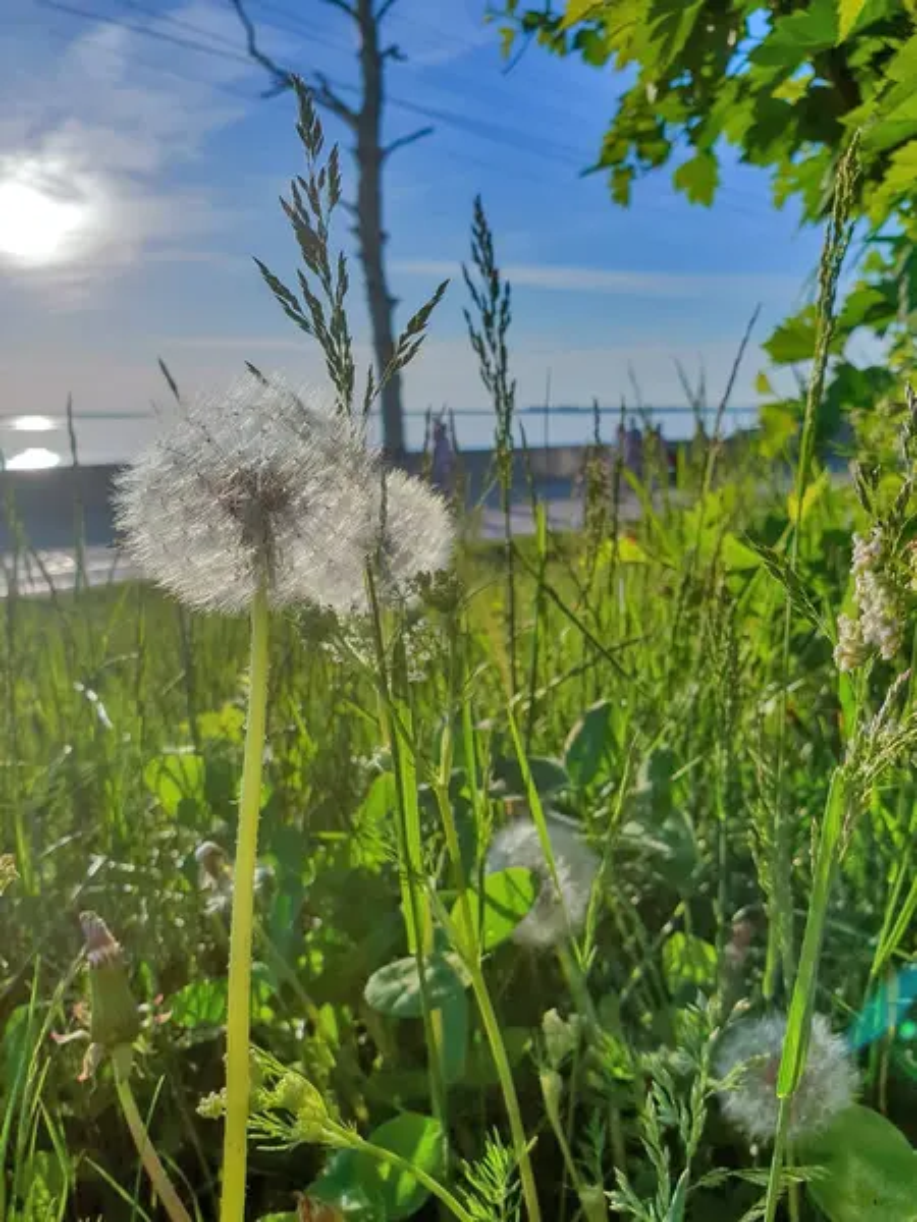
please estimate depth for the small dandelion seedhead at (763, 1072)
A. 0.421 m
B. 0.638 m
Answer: B. 0.638 m
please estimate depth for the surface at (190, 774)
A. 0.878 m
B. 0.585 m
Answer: A. 0.878 m
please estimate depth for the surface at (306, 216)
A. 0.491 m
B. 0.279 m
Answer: A. 0.491 m
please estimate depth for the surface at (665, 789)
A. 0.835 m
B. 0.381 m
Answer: A. 0.835 m
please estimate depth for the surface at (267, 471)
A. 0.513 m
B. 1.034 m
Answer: A. 0.513 m
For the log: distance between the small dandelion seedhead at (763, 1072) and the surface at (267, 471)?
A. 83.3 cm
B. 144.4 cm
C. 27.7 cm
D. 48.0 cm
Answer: C. 27.7 cm
